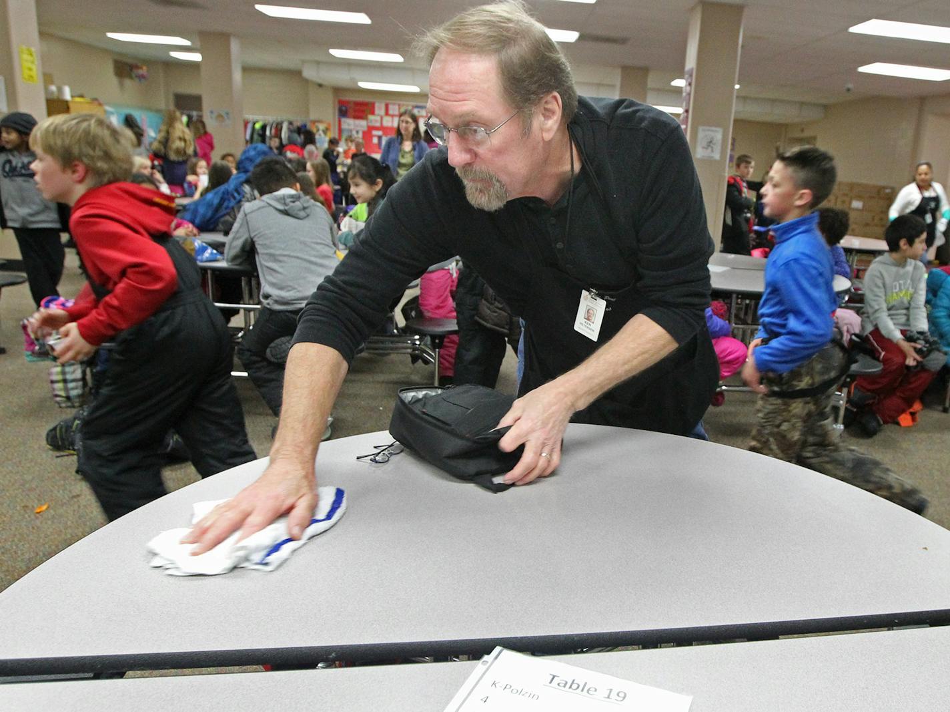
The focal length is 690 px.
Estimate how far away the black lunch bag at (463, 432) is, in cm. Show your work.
Edges: (388, 428), (508, 429)
Real span ≈ 19.5 cm
Span in the image = √((508 − 388)² + (429 − 428)²) = 120 px
Depth = focal length × real span / span in the image = 690 × 19.5 / 120 = 112.1 cm
